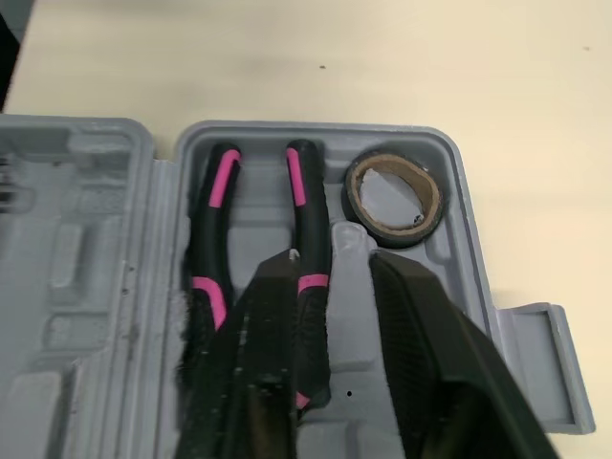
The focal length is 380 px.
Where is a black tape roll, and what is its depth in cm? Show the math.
Position in the image: (383, 162)
Endpoints: (351, 165), (431, 232)
Apparent span = √((431 - 351)² + (232 - 165)²) = 104 px
Actual span ≈ 4.3 cm
Depth = focal length × actual span / apparent span = 380 × 4.3 / 104 = 15.7 cm
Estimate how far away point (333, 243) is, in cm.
14.5
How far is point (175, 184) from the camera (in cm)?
14.3
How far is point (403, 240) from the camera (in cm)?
14.8
